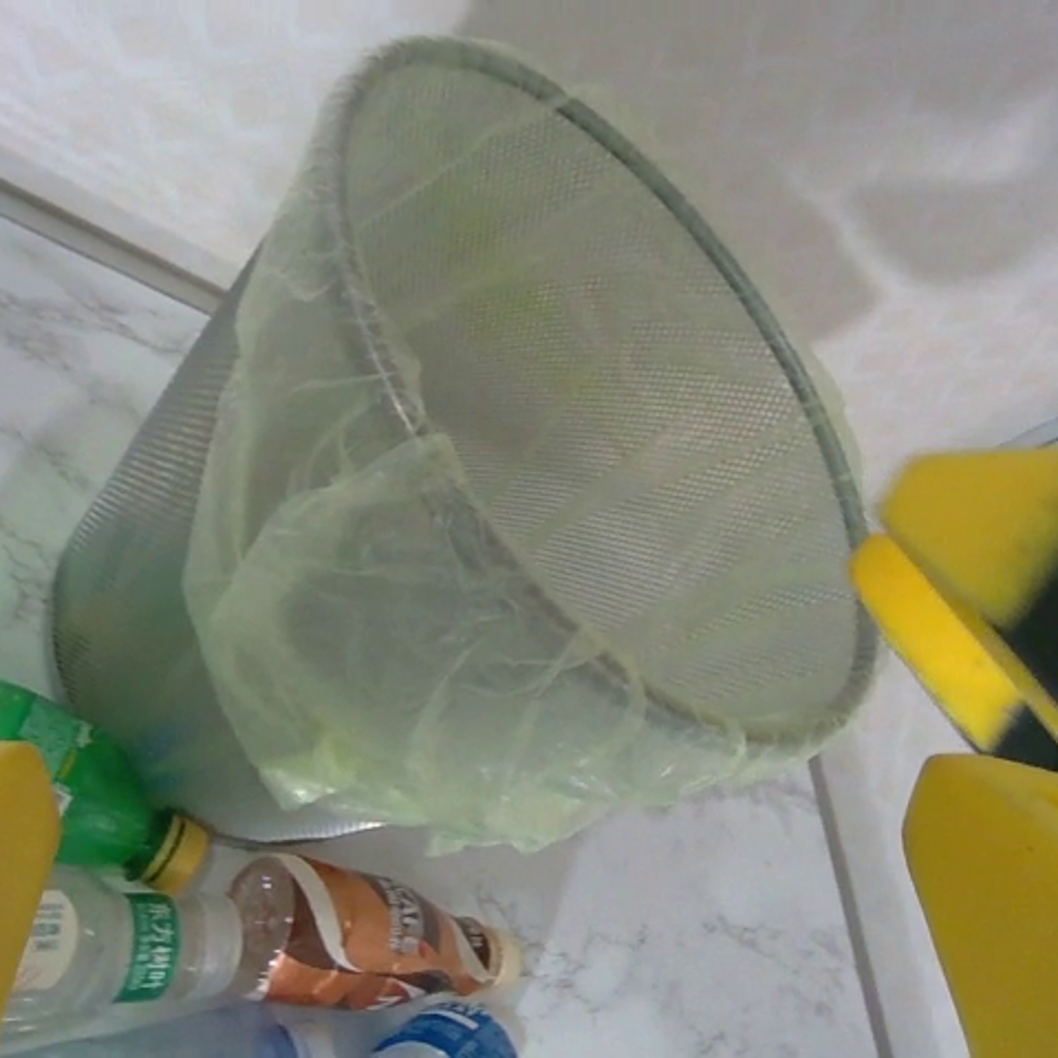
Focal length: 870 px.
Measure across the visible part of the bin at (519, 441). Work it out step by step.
Physical size ≈ 24.3 cm
Opposite edges: (196, 345), (840, 724)
Apparent size = sqrt((840 - 196)^2 + (724 - 345)^2) = 747 px
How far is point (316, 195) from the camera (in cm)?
20.9
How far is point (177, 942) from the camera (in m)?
0.34
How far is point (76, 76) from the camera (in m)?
0.45
